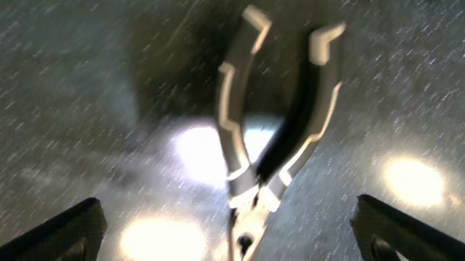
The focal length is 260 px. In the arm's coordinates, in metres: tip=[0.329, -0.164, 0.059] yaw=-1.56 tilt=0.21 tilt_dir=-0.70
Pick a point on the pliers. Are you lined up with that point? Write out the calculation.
Pliers: pixel (248, 185)
Where the gripper would land: (216, 157)
Error right in the image ≈ 0.017 m
Error up in the image ≈ -0.012 m
Image right, in the arm's axes = (cos(yaw), sin(yaw)) = (cos(-1.56), sin(-1.56)) = (0.011, -1.000)
Image up, in the arm's axes = (-sin(yaw), cos(yaw)) = (1.000, 0.011)
Move = error right * image right + error up * image up = 0.017 * (0.011, -1.000) + (-0.012) * (1.000, 0.011) = (-0.012, -0.017) m
Goal = tip + move = (0.329, -0.164) + (-0.012, -0.017) = (0.317, -0.181) m
Length of the move = sqrt((-0.012)^2 + (-0.017)^2) = 0.021 m
Lined up (within 0.02 m)? 0.021 >= 0.02, so no
